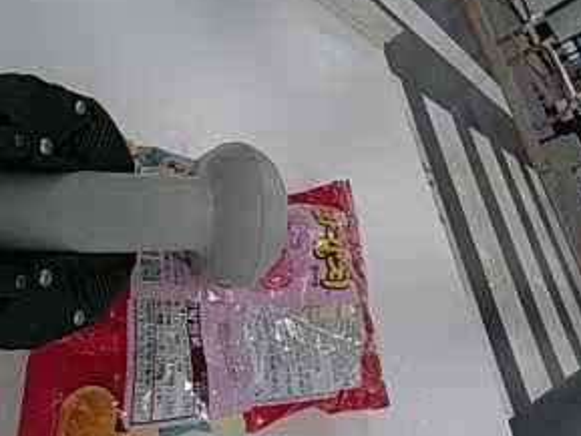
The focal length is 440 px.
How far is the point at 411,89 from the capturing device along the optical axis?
3251 mm

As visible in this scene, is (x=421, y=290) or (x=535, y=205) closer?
(x=421, y=290)

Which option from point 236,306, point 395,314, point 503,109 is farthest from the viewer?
point 503,109

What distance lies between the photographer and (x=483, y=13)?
671.4cm

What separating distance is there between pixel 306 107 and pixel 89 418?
371mm

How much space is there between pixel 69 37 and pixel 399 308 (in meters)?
0.383

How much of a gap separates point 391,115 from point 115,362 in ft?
1.787

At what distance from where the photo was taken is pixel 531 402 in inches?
107.19

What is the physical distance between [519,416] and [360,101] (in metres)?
2.616

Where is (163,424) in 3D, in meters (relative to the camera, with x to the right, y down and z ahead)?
(-0.058, 0.094, 0.196)

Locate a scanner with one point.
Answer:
[79,211]

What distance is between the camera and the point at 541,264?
4.211m

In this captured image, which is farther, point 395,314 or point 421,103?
point 421,103

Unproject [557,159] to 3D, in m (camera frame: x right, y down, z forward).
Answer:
(3.589, -0.788, 5.995)

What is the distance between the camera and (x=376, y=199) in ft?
1.680

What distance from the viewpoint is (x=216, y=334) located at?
0.233m

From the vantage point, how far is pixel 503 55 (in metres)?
6.649

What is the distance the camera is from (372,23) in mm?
686
